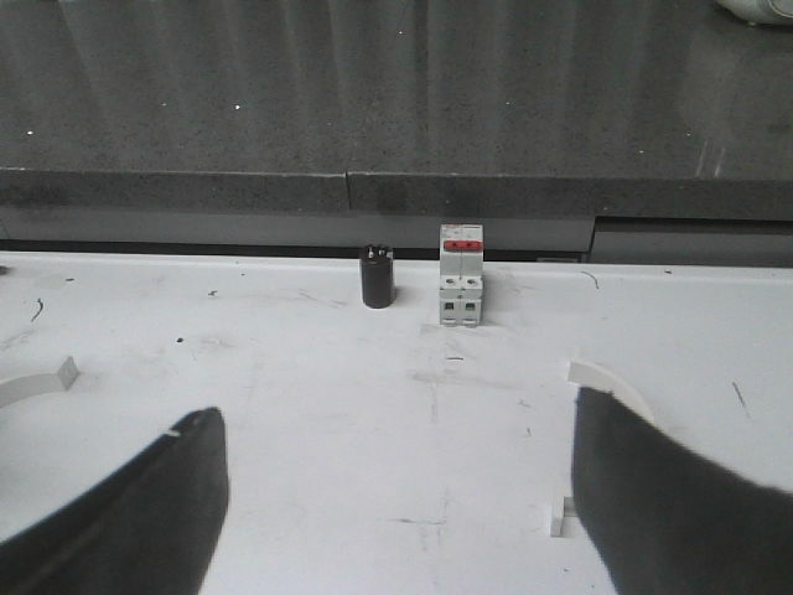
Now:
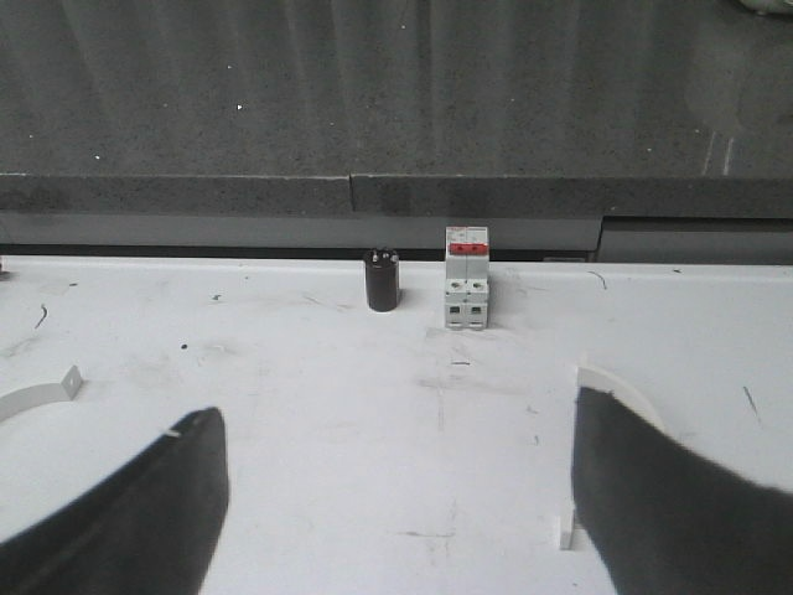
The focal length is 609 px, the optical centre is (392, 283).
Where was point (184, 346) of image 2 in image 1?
[179, 339]
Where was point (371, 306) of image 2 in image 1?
[366, 303]
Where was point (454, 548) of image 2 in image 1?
[446, 536]
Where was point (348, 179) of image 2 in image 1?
[345, 177]
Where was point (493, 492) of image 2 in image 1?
[486, 483]
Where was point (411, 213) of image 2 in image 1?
[407, 212]
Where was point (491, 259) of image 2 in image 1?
[484, 258]
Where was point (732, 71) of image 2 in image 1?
[723, 78]
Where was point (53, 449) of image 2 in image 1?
[48, 438]
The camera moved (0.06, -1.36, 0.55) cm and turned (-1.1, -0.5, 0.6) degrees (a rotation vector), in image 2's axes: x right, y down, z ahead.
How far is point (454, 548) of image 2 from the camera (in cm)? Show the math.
In image 1: (446, 536)
Lens distortion: small
Without the rotation = (446, 536) rotated by (1.1, 0.5, -0.6) degrees = (453, 522)
Shift in y = 522 - 548 = -26 px
Pixels from centre = 522 - 283 = 239 px
Depth = (focal length * move down - pixels from centre * move ahead) / shift = (609 * (-1.36) - 239 * 0.55) / (-26) = (-828.24 - 131.45) / (-26) = -959.69 / (-26) = 36.9 cm
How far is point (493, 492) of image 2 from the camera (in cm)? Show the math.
In image 1: (486, 483)
Lens distortion: small
Without the rotation = (486, 483) rotated by (1.1, 0.5, -0.6) degrees = (493, 469)
Shift in y = 469 - 492 = -23 px
Pixels from centre = 469 - 283 = 186 px
Depth = (focal length * move down - pixels from centre * move ahead) / shift = (609 * (-1.36) - 186 * 0.55) / (-23) = (-828.24 - 102.3) / (-23) = -930.54 / (-23) = 40.5 cm
